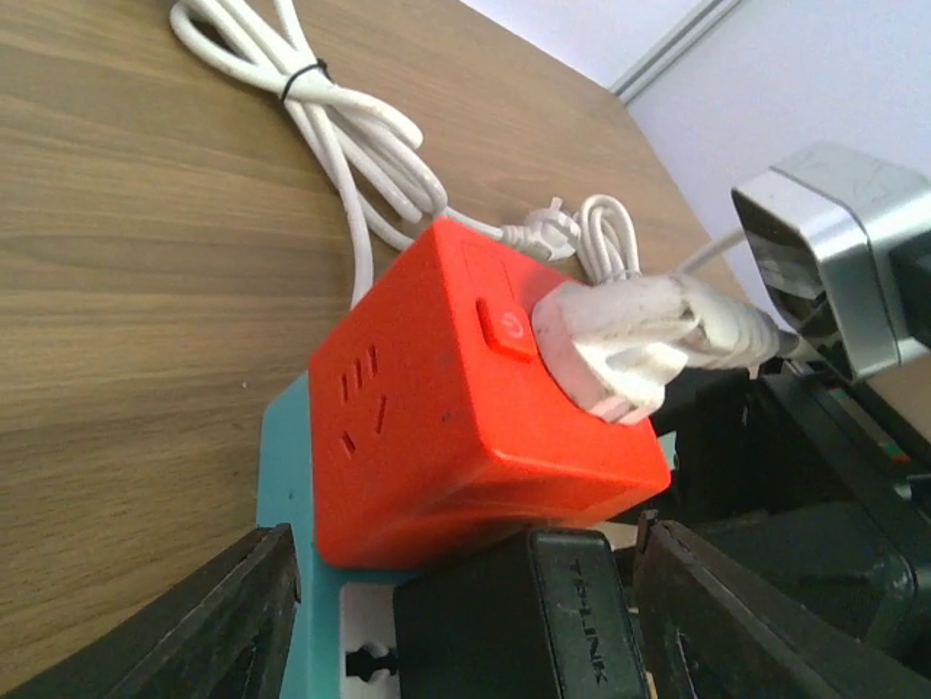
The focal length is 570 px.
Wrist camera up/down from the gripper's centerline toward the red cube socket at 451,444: up
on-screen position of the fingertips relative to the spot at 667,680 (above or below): above
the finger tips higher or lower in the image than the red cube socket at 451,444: lower
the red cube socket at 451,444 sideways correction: left by 3 millimetres
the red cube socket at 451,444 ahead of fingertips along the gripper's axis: 11 millimetres
